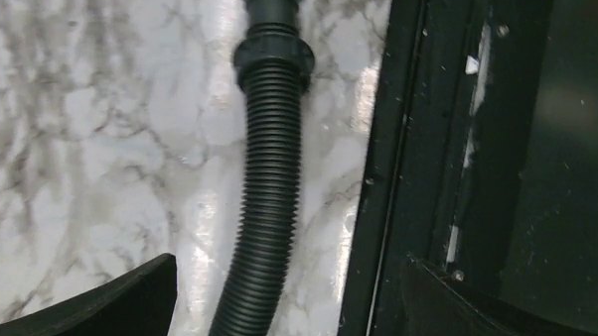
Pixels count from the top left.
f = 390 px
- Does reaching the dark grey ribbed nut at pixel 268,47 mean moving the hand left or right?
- Left.
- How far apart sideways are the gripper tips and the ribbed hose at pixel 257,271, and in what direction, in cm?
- It comes to 3.0 centimetres to the left.
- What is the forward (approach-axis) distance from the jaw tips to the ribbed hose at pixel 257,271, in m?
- I'd say 0.077 metres.
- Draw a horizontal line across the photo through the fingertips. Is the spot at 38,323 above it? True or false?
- False.
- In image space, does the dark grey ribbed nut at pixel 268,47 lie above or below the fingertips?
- The dark grey ribbed nut at pixel 268,47 appears above the fingertips in the photo.
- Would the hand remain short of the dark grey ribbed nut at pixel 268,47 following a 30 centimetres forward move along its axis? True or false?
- false
